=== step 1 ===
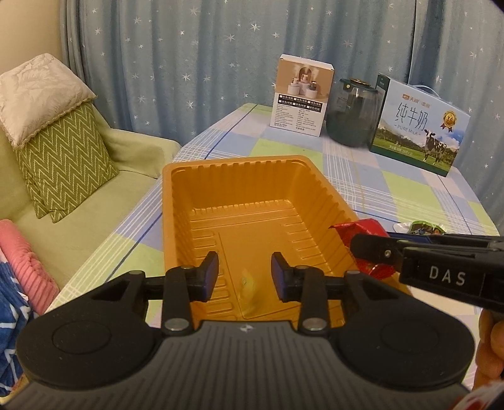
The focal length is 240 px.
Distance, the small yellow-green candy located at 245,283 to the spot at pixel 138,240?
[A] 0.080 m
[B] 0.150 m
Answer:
B
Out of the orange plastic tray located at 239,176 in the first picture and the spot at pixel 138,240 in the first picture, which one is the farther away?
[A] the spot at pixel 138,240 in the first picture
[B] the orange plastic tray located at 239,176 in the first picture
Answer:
B
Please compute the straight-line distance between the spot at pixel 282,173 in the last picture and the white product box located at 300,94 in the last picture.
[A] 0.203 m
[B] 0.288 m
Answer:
B
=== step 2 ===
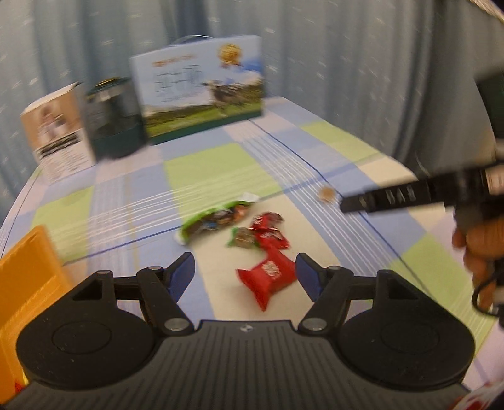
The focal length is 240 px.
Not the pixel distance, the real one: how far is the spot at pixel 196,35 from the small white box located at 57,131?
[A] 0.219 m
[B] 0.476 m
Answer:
B
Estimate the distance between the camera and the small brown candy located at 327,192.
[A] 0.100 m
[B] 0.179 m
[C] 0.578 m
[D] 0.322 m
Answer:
D
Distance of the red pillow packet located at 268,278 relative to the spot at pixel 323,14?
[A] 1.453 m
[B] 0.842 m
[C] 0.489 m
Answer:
B
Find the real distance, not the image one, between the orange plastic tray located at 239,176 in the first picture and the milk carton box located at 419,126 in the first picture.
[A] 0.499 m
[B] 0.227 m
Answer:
A
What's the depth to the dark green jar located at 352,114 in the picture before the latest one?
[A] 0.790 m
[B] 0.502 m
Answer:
B
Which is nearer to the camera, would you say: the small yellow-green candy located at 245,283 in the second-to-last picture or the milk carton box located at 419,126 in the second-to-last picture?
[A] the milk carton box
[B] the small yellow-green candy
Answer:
B
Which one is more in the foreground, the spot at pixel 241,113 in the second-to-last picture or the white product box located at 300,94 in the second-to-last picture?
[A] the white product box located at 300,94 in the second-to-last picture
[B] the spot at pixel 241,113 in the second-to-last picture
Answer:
A
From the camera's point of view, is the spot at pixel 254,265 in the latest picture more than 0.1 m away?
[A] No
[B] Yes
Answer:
B
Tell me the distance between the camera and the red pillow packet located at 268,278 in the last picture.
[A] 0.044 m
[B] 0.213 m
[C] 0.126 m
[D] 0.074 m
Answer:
B
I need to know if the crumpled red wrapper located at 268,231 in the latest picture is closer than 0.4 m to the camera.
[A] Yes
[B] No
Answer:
A
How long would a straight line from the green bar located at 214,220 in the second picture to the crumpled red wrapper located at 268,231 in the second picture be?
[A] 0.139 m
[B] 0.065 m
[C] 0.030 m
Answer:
B
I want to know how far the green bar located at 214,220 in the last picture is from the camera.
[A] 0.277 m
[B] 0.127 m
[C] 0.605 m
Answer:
A
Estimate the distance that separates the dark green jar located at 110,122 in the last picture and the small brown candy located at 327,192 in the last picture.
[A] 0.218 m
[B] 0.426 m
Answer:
B
